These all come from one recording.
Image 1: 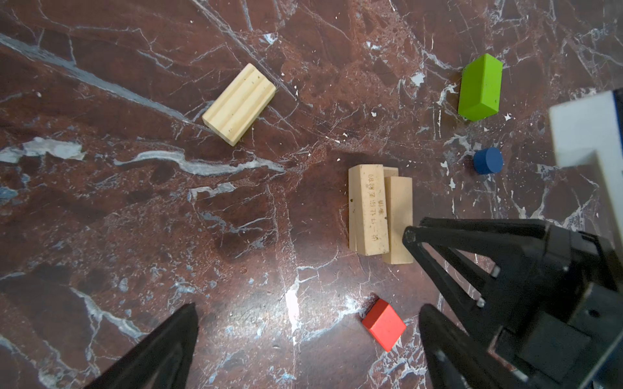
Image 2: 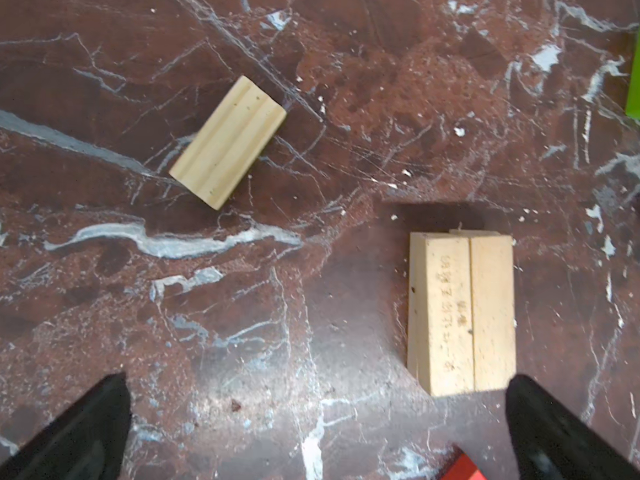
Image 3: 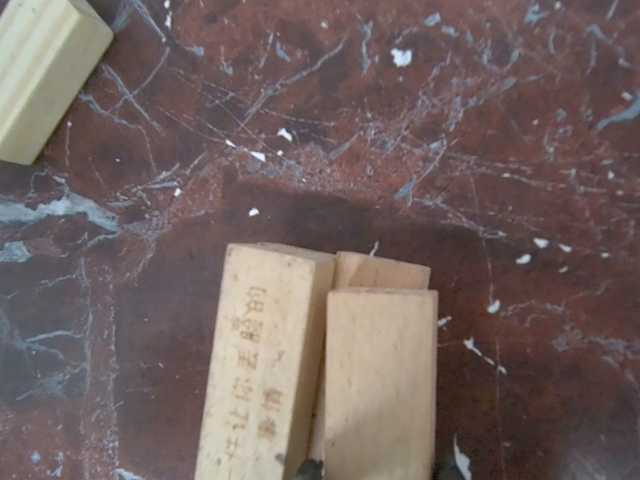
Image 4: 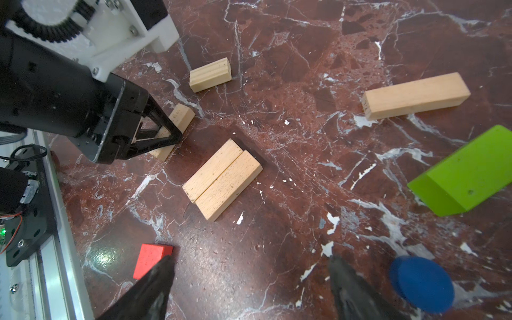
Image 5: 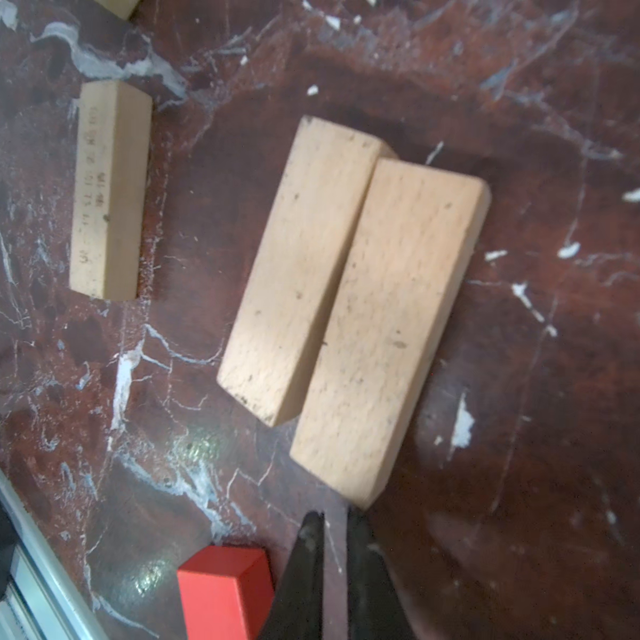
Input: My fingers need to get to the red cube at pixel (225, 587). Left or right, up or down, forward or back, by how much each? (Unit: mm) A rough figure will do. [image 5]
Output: 32 millimetres left, 32 millimetres down and 4 millimetres forward, gripper frame.
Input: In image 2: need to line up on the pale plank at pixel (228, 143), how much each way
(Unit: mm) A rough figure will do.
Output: Move 45 millimetres left and 22 millimetres up to align with the pale plank at pixel (228, 143).
